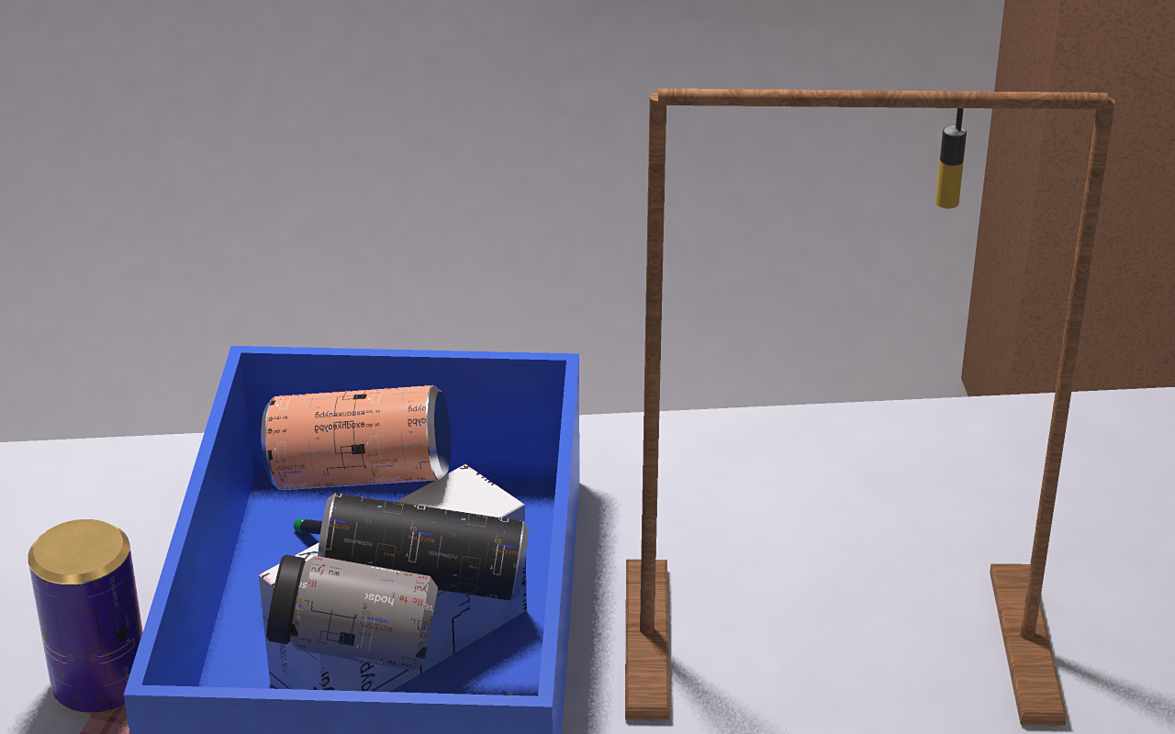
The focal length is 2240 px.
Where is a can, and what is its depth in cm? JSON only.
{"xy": [86, 612], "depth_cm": 146.0}
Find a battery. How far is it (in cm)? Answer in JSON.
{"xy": [950, 167], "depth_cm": 134.6}
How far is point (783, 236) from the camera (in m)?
3.443
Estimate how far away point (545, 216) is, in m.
3.490
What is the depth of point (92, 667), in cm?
148.7
